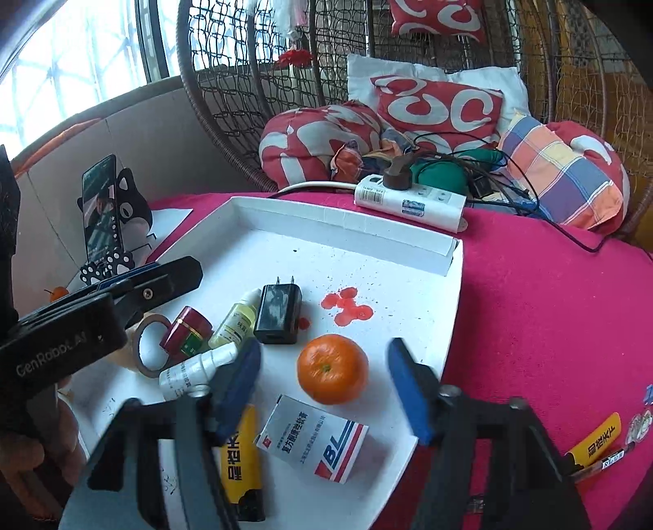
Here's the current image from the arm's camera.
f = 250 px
What's the distance from my viewpoint to the tangerine at 333,369?
=> 121mm
Tell me the distance from the viewpoint to point 306,325.
=> 173mm
Which of the yellow lighter at 241,456 and the power strip at 408,200 is the camera farther from?
=> the power strip
What is the depth value of point 236,454?
=> 106mm
Give the depth of point 505,96 relative to the camera.
=> 398mm
More than 180mm between the camera and the medicine box at 312,438? Return a boolean.
=> false
Point 363,103 — depth?
=> 504mm
